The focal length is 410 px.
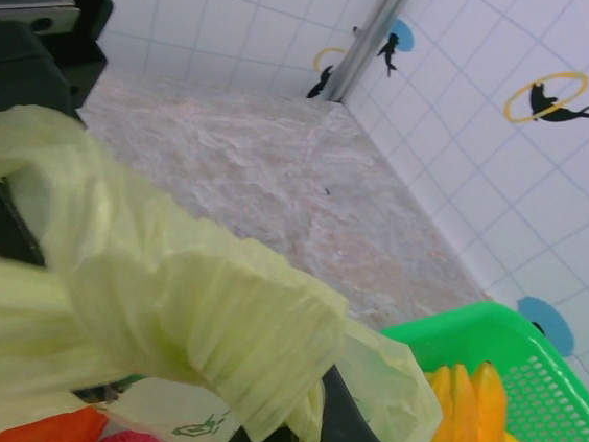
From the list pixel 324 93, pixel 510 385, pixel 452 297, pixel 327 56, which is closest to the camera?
pixel 510 385

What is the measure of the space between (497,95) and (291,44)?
0.365 meters

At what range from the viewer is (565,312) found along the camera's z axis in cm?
54.5

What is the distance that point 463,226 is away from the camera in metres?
0.664

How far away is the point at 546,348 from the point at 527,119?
0.321 meters

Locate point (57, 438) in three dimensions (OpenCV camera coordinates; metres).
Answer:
(-0.149, 0.136, 0.256)

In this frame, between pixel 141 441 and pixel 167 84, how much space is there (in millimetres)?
494

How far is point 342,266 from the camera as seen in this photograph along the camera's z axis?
1.688 ft

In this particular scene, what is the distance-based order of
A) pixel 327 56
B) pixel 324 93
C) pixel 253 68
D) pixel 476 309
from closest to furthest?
pixel 476 309
pixel 253 68
pixel 327 56
pixel 324 93

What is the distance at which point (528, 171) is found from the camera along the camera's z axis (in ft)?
1.887

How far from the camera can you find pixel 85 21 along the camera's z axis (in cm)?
11.6

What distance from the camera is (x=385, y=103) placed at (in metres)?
0.783

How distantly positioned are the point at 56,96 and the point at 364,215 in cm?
53.8

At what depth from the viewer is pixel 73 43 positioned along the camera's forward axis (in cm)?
11.9

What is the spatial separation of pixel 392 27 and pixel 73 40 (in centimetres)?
75.4

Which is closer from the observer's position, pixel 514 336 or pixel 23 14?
pixel 23 14

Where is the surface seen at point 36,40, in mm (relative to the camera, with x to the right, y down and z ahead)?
(-62, -43, 96)

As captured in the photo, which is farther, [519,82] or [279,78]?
[279,78]

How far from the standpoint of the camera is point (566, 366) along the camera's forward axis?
1.347ft

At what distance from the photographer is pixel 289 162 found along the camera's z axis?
615 mm

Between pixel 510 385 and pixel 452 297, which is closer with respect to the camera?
pixel 510 385

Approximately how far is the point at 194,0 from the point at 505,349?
629mm

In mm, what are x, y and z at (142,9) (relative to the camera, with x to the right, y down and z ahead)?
(-223, -310, 589)
